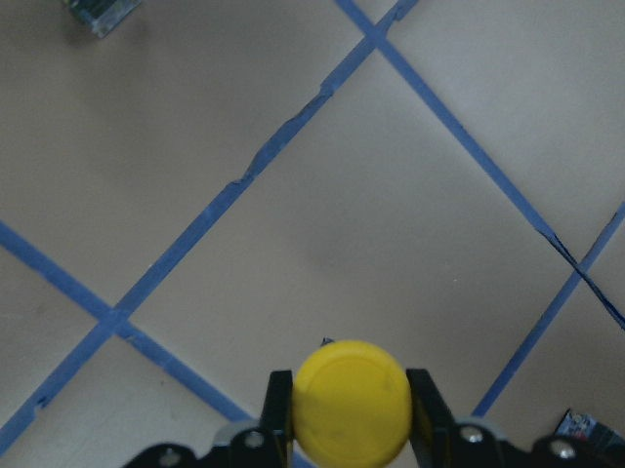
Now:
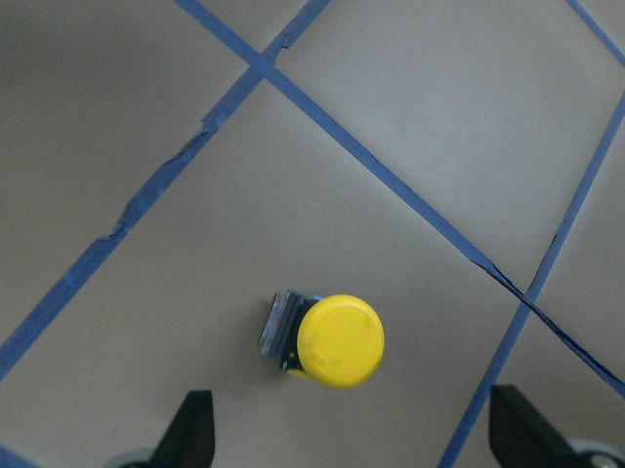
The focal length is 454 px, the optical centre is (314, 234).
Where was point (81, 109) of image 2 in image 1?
[224, 69]
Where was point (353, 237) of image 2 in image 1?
[436, 198]
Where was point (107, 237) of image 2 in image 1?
[239, 181]
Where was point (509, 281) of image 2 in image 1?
[566, 250]
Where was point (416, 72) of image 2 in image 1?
[511, 49]
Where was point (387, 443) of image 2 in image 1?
[442, 373]
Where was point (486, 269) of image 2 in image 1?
[548, 238]
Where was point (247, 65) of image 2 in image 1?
[363, 35]
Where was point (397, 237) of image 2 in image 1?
[474, 202]
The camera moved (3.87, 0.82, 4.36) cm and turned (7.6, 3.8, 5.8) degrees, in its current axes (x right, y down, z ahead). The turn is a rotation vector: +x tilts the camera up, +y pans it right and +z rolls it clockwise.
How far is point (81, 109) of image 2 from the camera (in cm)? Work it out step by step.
Match in image 1: (224, 69)
Lens distortion: small
With the camera's turn undone = (224, 69) rotated by (-7.6, -3.8, -5.8) degrees = (183, 143)
Parallax in x = 183 - 81 = 102 px
Pixels from centre = 183 - 314 = -131 px
Depth = (focal length · move right - pixels from centre · move ahead) / parallax = (454 · 3.87 - (-131) · 4.36) / 102 = (1756.98 - (-571.16)) / 102 = 2328.14 / 102 = 22.8 cm
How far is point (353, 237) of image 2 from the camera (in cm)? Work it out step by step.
Match in image 1: (436, 198)
Lens distortion: small
With the camera's turn undone = (436, 198) rotated by (-7.6, -3.8, -5.8) degrees = (403, 248)
Parallax in x = 403 - 353 = 50 px
Pixels from centre = 403 - 314 = 89 px
Depth = (focal length · move right - pixels from centre · move ahead) / parallax = (454 · 3.87 - 89 · 4.36) / 50 = (1756.98 - 388.04) / 50 = 1368.94 / 50 = 27.4 cm
